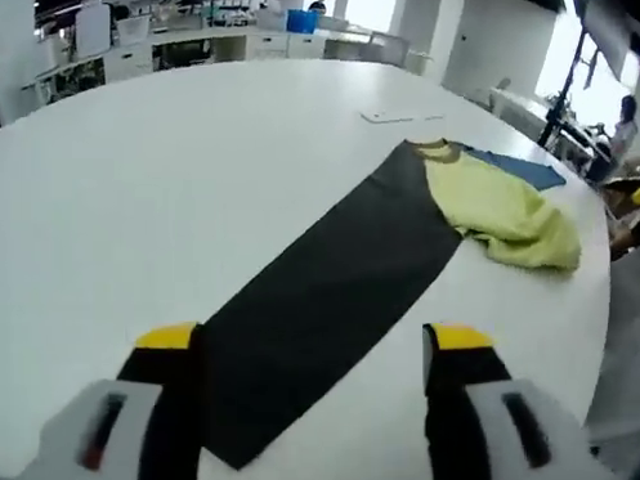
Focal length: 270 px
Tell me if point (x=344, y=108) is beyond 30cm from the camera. yes
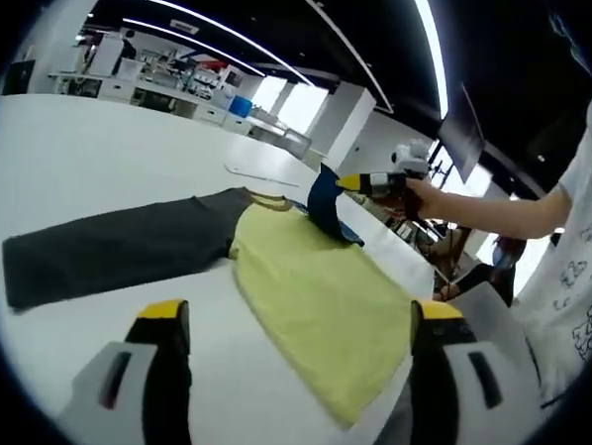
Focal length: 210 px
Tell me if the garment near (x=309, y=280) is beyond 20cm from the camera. yes
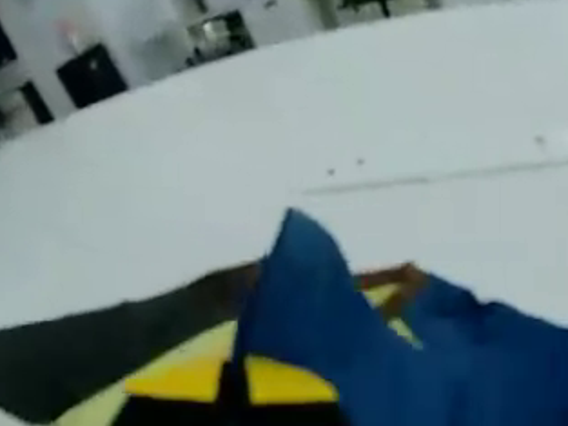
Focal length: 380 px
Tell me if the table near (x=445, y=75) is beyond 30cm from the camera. yes
